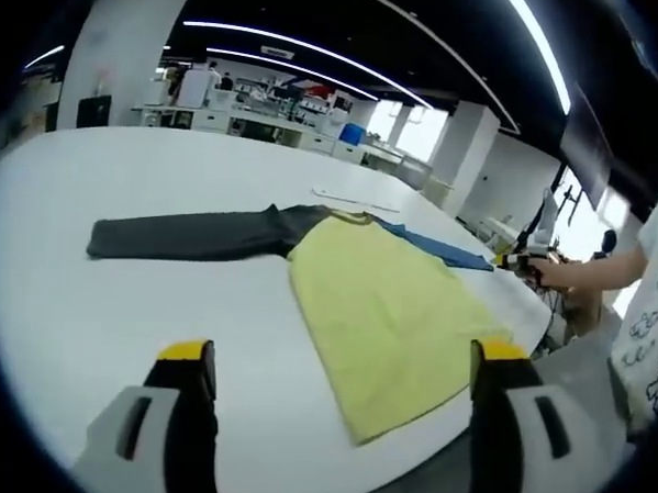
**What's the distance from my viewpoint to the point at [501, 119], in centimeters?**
342.4 cm

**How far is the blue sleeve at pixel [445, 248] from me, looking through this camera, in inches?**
23.3 in

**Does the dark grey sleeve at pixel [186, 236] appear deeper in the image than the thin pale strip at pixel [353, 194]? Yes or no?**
no

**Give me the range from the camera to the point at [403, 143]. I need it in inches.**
228.6 in

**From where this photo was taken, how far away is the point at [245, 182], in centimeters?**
50.6 cm

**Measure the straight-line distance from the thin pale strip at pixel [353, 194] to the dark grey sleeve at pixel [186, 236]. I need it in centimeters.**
52.8 cm

